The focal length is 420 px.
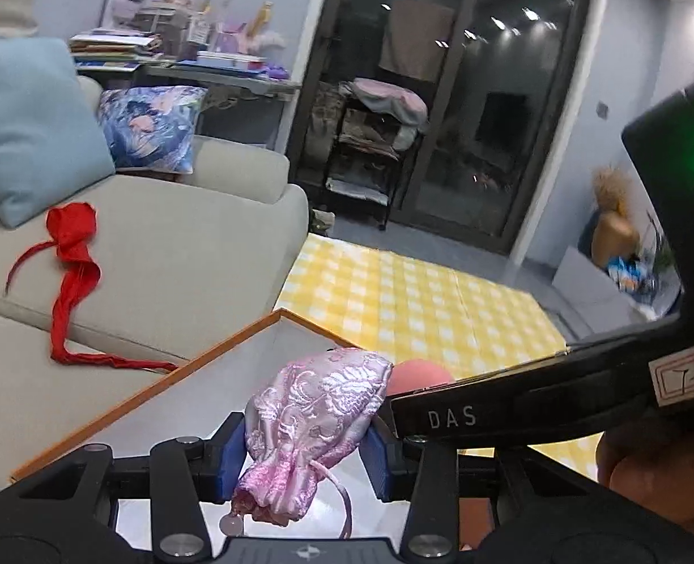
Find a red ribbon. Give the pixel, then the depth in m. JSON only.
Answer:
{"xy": [72, 266], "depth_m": 0.527}

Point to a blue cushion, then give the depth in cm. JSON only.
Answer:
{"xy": [21, 125], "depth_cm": 61.9}

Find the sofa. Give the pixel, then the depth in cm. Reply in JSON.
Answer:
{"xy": [169, 250], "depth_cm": 69.7}

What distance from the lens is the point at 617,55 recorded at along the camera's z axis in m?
2.16

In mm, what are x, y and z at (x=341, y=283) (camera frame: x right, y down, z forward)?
(-10, 3, 774)

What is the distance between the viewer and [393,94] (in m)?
2.18

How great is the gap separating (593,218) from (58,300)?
2827 mm

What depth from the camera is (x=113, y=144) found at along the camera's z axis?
1.00 metres

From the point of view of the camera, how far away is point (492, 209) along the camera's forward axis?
9.496ft

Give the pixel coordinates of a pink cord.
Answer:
(348, 506)

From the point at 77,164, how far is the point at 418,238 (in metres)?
2.14

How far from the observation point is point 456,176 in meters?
2.78

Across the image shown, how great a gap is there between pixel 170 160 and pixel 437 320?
810 millimetres

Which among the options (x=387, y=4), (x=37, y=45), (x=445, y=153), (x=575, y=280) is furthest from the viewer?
(x=445, y=153)

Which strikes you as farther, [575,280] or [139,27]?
[575,280]

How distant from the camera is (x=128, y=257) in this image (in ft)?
2.07

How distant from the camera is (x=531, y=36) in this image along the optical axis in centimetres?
233.3

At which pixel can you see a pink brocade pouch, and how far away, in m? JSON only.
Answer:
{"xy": [317, 419], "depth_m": 0.124}

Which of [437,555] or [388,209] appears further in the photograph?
[388,209]

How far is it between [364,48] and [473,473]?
2.70 m

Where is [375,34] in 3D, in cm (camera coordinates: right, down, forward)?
(20.6, -153.8, 230.9)

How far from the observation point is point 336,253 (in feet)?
2.93

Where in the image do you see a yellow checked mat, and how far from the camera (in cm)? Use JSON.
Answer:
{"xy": [419, 306], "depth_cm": 78.6}
